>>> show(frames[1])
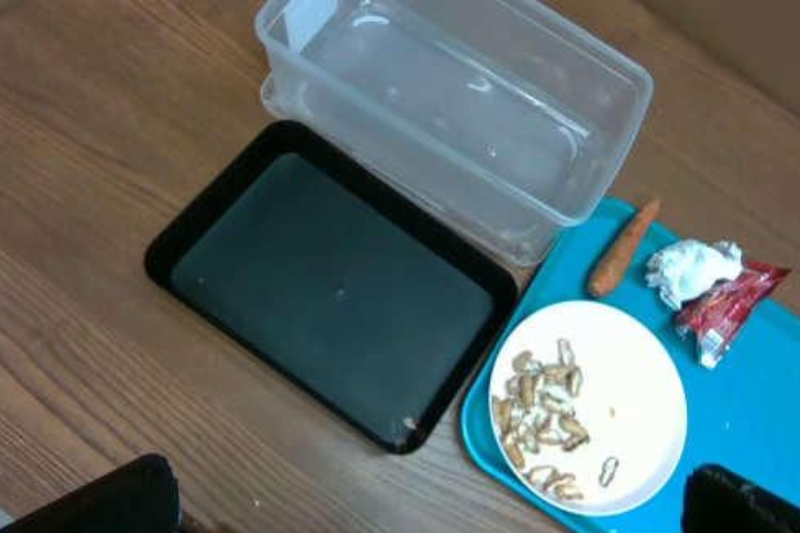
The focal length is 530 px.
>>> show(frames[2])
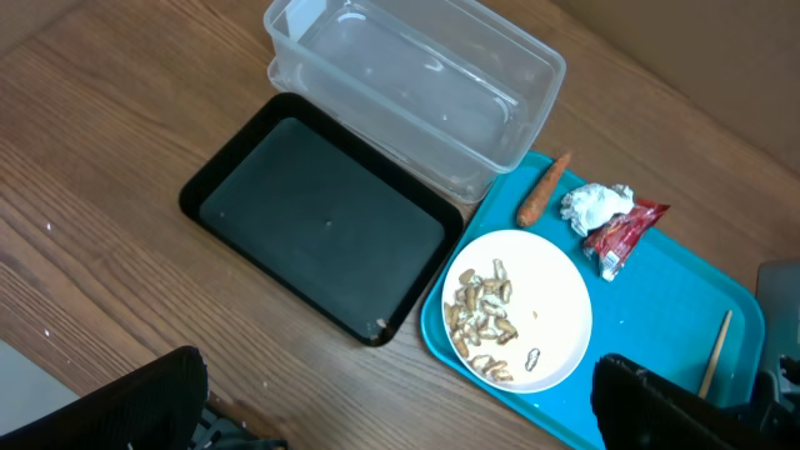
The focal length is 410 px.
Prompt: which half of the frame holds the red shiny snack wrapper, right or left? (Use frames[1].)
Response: right

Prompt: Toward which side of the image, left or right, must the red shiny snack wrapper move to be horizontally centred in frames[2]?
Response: left

